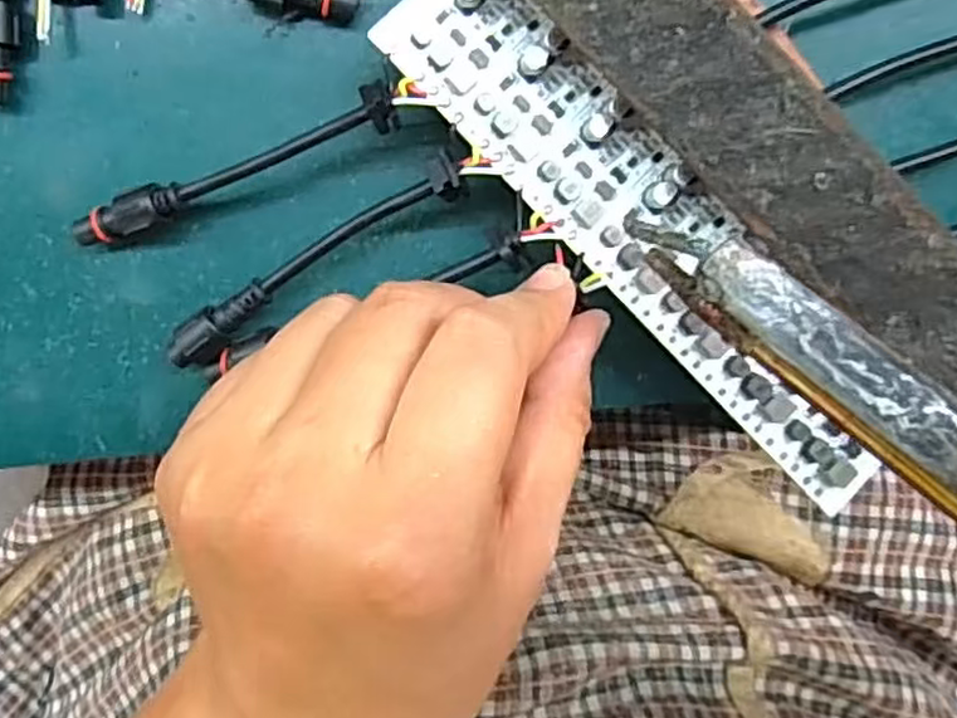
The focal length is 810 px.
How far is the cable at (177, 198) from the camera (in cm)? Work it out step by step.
Endpoints: (74, 238), (416, 91)
True size: about 10.1 cm
Size in pixels = sqrt((416 - 74)^2 + (238 - 91)^2) = 372 px
Distance from the camera = focal length * true size / size in pixels = 810 * 10.1 / 372 = 22.0 cm
